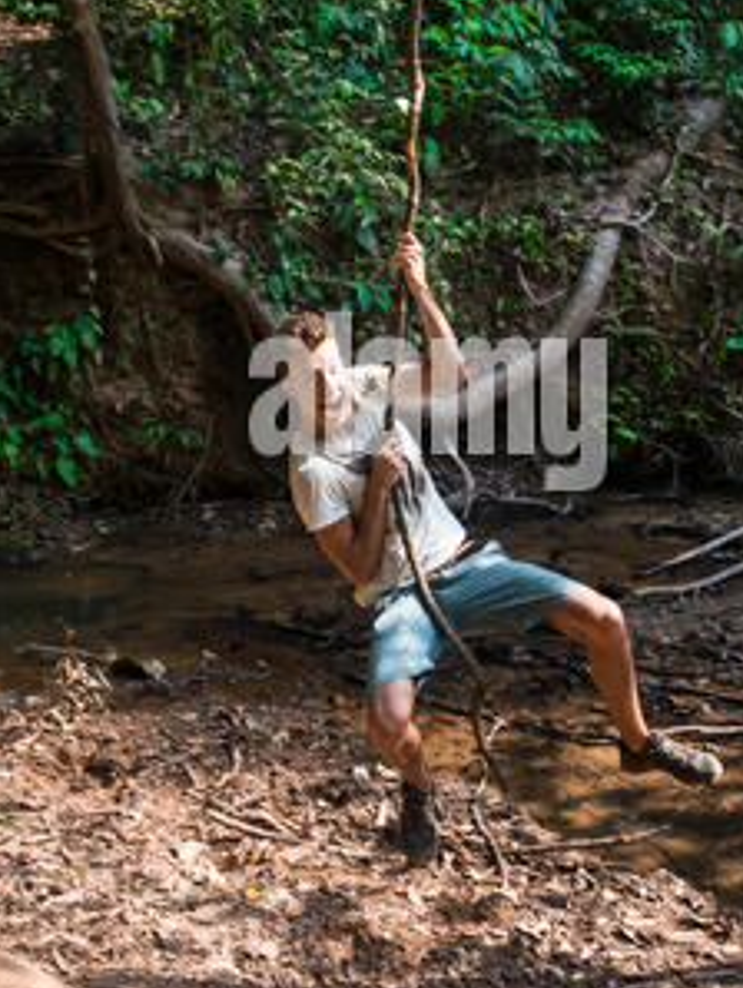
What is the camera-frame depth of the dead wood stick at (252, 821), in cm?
344.5
